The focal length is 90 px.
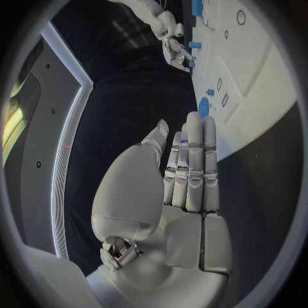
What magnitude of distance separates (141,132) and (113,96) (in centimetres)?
82.3

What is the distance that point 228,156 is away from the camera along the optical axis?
133mm

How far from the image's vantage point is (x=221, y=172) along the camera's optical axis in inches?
6.42

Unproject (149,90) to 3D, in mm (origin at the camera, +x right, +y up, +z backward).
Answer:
(-86, 644, -995)

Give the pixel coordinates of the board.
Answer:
[257,84]

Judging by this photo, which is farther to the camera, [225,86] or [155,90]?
[155,90]

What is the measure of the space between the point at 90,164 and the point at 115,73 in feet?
4.948

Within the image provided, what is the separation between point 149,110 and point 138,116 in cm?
12.4

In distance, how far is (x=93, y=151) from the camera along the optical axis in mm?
957

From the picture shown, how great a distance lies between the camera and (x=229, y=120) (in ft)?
0.400

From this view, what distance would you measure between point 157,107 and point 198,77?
656 mm

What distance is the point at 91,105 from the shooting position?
1.292 metres

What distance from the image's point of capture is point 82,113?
1305 mm

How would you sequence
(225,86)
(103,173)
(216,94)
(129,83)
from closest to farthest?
(225,86), (216,94), (103,173), (129,83)

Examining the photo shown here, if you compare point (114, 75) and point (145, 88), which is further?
point (114, 75)

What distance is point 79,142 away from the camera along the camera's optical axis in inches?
43.03

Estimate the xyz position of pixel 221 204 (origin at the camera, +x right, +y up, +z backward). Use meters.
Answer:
(0.146, -0.090, -0.148)

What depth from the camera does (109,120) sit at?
102.1cm
